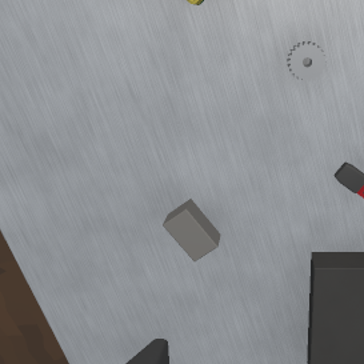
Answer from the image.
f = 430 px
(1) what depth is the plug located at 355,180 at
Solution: about 31.1 cm
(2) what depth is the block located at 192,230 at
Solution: about 33.4 cm
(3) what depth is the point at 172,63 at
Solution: about 31.5 cm
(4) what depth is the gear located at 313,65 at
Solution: about 28.0 cm
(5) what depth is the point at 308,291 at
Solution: about 36.0 cm
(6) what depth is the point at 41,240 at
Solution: about 38.7 cm
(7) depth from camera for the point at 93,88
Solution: about 33.3 cm
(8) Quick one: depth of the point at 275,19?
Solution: about 29.0 cm
